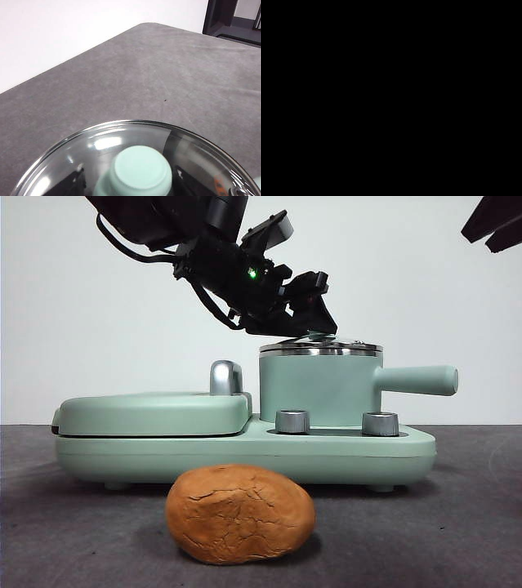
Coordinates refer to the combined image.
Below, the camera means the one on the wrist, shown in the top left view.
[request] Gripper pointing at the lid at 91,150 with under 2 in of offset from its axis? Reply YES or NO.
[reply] YES
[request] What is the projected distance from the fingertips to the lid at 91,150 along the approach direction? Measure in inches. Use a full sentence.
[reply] Along the tool axis, the lid at 91,150 sits beyond the tool tip by 2.1 in.
